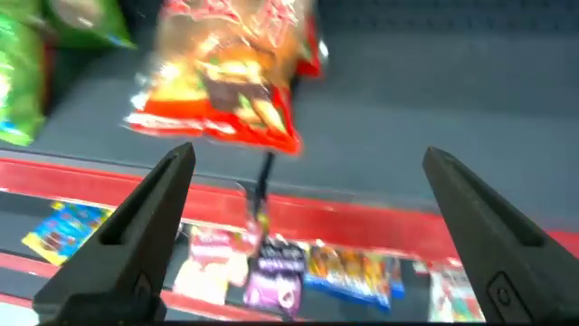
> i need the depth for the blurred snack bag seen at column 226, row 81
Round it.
approx. 25 centimetres
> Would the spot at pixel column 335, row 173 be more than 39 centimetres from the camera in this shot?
nope
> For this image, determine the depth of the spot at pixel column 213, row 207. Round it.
approx. 26 centimetres
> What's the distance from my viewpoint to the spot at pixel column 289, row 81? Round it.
approx. 29 centimetres
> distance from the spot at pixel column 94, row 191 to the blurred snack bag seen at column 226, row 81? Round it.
approx. 17 centimetres
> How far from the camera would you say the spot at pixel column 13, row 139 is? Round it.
approx. 29 centimetres
